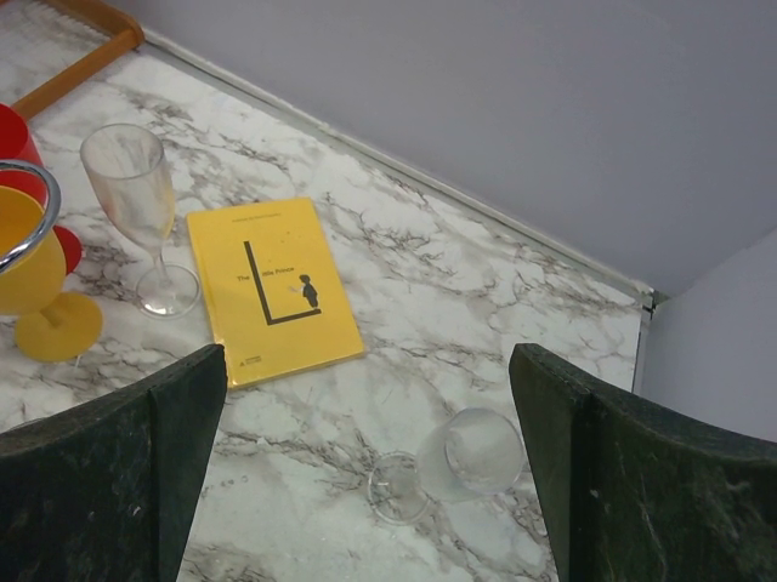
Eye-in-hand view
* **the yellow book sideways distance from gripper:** left: 11.0 cm
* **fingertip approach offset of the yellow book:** 23.8 cm
